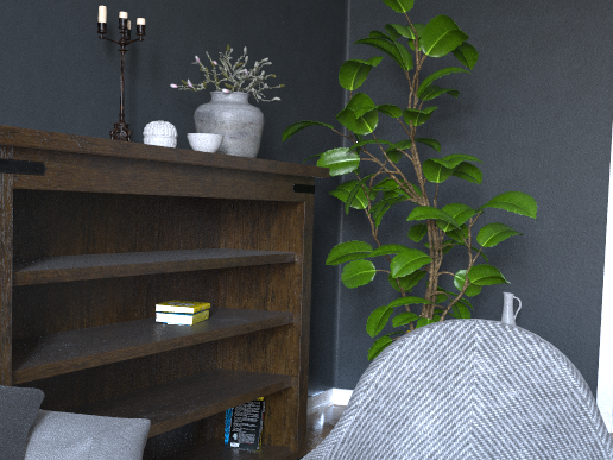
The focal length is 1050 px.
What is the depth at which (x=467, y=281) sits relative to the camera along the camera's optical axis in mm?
4060

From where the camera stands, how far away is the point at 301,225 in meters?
3.96

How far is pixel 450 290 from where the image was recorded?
5.23 metres

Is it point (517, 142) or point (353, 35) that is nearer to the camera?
point (517, 142)

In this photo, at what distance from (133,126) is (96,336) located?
33.0 inches

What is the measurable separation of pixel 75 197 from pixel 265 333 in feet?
3.58

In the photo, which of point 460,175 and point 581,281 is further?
point 581,281

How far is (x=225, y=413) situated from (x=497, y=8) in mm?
2388

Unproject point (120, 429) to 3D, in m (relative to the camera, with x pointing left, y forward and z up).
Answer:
(0.35, 2.02, -0.38)

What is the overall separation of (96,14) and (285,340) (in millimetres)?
1388

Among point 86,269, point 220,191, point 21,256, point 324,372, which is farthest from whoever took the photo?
point 324,372

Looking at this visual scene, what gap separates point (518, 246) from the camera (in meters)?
5.09

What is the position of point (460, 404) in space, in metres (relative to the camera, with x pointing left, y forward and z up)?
(-0.30, 2.02, -0.34)

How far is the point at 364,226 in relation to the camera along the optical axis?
5.41 metres

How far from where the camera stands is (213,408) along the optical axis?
3407mm

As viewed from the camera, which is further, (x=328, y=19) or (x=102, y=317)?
(x=328, y=19)

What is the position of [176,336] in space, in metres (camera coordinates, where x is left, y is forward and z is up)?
(0.39, 3.20, -0.32)

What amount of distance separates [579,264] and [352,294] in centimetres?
117

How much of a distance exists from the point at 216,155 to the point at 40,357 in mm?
843

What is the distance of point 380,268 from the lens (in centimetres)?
537

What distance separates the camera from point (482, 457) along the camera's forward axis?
6.58 feet

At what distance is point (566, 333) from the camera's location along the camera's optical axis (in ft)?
16.4

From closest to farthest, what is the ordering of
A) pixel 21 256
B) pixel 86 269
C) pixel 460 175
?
pixel 86 269, pixel 21 256, pixel 460 175
